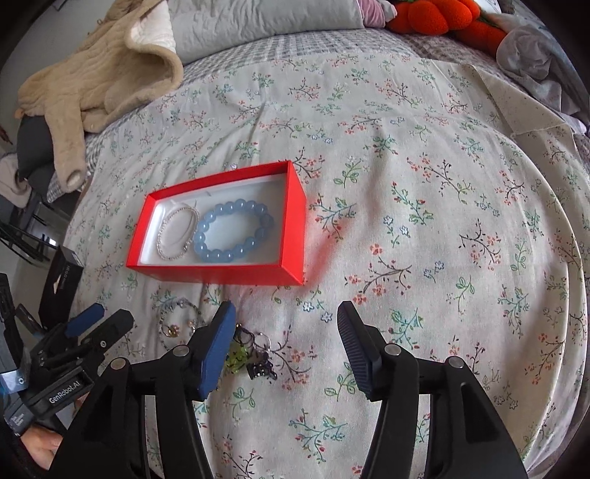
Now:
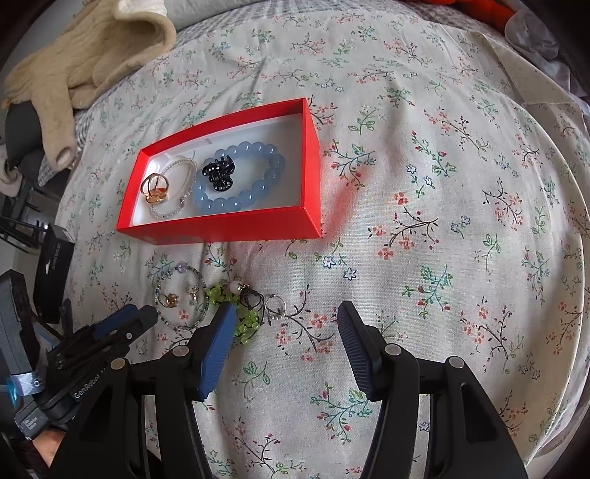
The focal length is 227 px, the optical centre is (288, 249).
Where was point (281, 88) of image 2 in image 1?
[275, 140]
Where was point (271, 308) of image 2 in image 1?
[259, 344]
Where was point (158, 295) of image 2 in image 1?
[161, 325]
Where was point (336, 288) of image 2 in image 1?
[314, 329]
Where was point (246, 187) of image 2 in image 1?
[239, 241]
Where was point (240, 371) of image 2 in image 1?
[231, 395]
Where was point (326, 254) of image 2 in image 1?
[306, 299]
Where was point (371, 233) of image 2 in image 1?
[347, 281]
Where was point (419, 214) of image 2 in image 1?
[393, 262]
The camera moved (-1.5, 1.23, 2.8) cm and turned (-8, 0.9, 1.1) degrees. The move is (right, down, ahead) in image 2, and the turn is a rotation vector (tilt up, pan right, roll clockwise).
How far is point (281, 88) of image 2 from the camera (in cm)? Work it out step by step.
Same point in image 1: (275, 140)
Lens distortion: too large to triangulate
Estimated depth: about 22.4 cm
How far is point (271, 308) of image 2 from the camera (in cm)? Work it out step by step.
Same point in image 1: (259, 344)
Lens distortion: too large to triangulate
Estimated depth: about 16.7 cm
